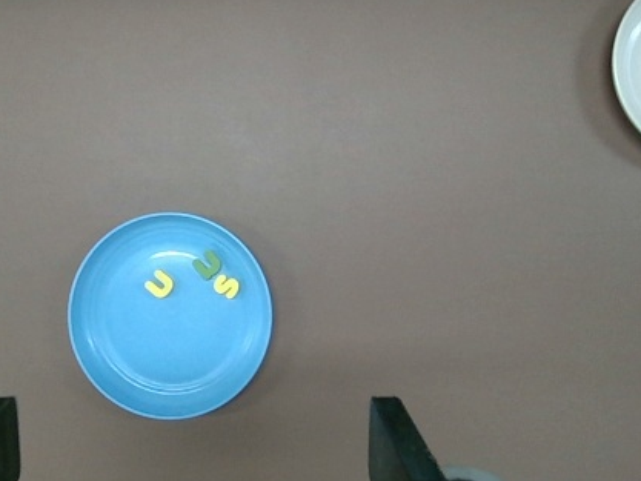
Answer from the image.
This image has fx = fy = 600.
<question>What is the depth gap between the gripper fingertips and the blue plate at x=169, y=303, along the approach direction only?</question>
<answer>about 421 millimetres</answer>
<question>how much to nudge the hand left or right for the blue plate</question>
<answer>left by 54 millimetres</answer>
